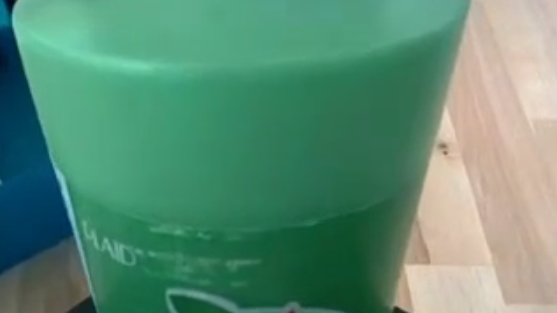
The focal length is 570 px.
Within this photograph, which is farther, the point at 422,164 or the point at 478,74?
the point at 478,74

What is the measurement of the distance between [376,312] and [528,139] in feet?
1.000

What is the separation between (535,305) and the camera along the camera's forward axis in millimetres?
285

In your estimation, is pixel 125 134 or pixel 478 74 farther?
pixel 478 74

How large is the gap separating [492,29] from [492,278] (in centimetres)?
18.3

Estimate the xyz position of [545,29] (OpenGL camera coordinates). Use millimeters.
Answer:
(168, 80, -408)

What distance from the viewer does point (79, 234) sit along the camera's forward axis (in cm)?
6.5

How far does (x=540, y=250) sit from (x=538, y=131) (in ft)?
0.261

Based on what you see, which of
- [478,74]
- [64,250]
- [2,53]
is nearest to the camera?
[64,250]

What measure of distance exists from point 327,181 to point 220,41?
17mm

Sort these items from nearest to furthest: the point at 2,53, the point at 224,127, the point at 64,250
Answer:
the point at 224,127 → the point at 64,250 → the point at 2,53

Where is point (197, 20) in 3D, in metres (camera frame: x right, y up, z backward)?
(-0.007, 0.012, -0.050)

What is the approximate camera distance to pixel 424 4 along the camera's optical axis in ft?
0.181

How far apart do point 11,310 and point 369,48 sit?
0.830ft

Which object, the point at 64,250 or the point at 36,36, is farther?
the point at 64,250

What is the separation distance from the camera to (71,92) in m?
0.051

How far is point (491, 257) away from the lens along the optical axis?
0.978 ft

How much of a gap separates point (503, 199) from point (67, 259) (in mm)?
228

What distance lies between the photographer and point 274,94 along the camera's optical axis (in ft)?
0.159

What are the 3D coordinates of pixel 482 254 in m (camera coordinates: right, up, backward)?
(0.099, -0.049, -0.299)

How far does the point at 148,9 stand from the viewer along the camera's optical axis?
51mm

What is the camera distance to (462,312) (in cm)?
27.8

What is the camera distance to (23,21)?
0.177ft
